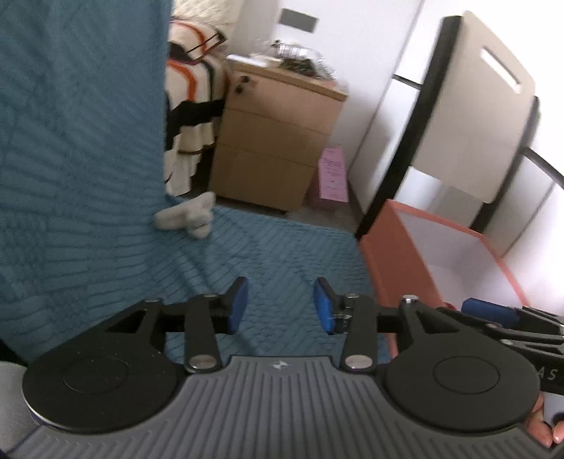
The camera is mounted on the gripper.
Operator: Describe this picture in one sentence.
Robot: A black gripper with blue-tipped fingers reaches over a ribbed blue cloth in a room, with a small pale object on the cloth and furniture beyond it.
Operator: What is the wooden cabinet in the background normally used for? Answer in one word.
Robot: Storage
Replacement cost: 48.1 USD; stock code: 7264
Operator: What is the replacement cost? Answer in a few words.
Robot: 48.1 USD
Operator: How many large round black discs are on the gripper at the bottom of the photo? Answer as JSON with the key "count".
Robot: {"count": 2}
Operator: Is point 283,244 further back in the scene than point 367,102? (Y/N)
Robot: N.
